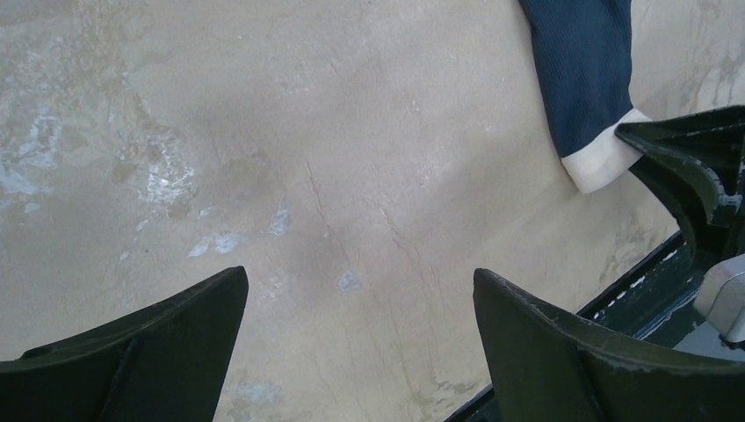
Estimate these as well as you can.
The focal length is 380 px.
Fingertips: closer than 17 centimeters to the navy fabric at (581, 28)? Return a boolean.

False

